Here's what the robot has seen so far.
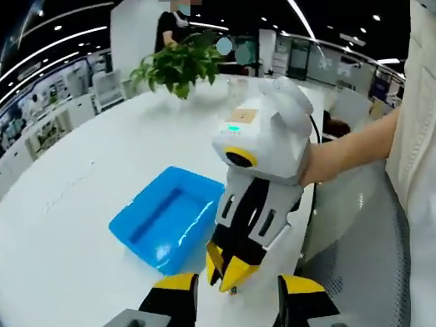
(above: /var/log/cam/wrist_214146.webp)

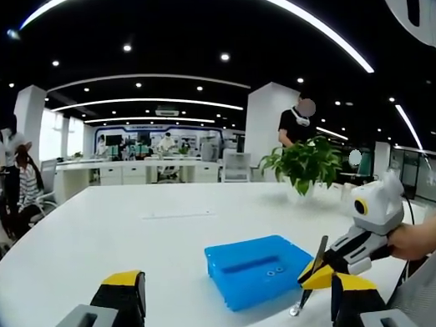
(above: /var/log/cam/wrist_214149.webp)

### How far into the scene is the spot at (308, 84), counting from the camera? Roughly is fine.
3172 millimetres

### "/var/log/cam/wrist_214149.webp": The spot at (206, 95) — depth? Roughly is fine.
4989 millimetres

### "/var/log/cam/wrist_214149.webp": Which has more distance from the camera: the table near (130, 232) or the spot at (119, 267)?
the table near (130, 232)

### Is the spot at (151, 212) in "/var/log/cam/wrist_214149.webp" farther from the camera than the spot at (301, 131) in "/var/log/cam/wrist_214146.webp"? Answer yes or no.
yes

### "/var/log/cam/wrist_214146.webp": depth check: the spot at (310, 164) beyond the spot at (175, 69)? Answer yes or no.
no

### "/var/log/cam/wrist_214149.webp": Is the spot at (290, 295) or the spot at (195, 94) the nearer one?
the spot at (290, 295)

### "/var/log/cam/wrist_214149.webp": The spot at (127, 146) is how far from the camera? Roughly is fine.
5256 millimetres

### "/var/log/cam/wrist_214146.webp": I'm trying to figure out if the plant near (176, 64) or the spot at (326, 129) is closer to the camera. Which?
the plant near (176, 64)

